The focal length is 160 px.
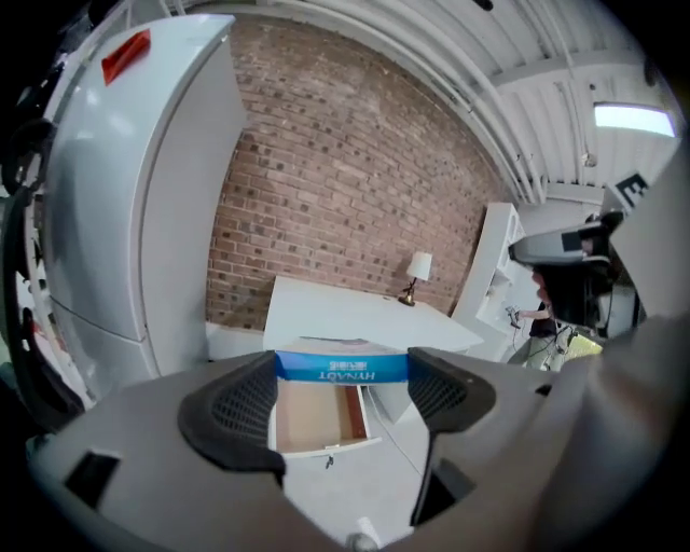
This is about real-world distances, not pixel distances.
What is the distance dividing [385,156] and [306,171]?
0.516m

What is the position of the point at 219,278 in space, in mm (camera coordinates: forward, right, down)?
(769, -686, 32)

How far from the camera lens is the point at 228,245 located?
2.434 ft

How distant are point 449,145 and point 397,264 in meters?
1.143

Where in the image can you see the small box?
[341,367]

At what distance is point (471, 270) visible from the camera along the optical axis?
1.407 m

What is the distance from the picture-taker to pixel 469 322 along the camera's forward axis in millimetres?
1328

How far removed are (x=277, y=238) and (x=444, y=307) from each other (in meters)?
1.707

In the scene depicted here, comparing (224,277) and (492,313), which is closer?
(224,277)

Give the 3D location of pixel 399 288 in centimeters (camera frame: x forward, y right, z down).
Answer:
(123.2, 43.8, 12.2)

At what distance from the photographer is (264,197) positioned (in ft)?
2.435

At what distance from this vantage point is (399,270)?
3.871ft

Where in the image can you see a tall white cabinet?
(139,193)

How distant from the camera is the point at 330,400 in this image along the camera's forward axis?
1.705 ft

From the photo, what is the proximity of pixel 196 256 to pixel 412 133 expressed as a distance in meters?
1.473

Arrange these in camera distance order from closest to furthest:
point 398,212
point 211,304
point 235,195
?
point 235,195
point 211,304
point 398,212

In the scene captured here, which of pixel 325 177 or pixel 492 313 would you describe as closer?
pixel 325 177

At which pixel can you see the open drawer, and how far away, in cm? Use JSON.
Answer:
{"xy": [313, 418], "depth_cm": 44.4}

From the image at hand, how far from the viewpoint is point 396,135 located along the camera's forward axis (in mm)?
858

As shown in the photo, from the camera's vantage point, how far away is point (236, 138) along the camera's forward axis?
1.756 feet
